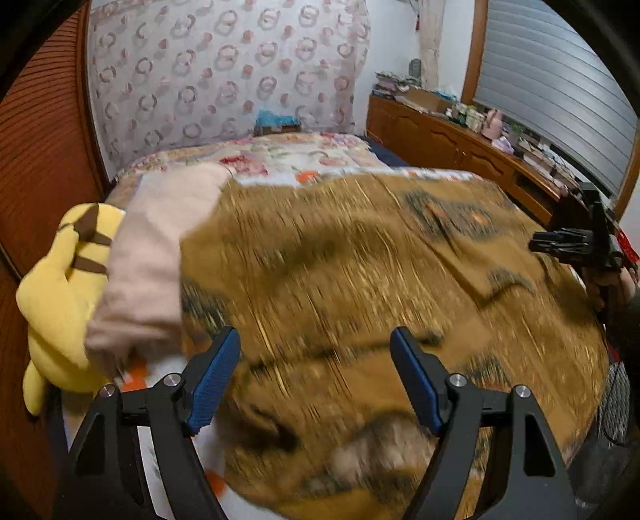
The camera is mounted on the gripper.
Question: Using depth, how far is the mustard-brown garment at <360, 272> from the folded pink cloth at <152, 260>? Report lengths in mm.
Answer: 167mm.

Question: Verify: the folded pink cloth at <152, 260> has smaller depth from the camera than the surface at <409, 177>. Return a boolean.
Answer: True

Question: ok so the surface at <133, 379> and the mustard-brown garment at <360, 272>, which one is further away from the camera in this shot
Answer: The mustard-brown garment at <360, 272>.

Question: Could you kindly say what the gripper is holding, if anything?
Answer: The gripper isn't holding anything; its jaws are apart.

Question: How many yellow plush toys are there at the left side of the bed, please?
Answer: One

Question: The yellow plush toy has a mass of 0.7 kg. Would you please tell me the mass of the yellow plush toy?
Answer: The yellow plush toy has a mass of 0.7 kg.

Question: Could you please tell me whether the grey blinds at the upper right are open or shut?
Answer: Shut

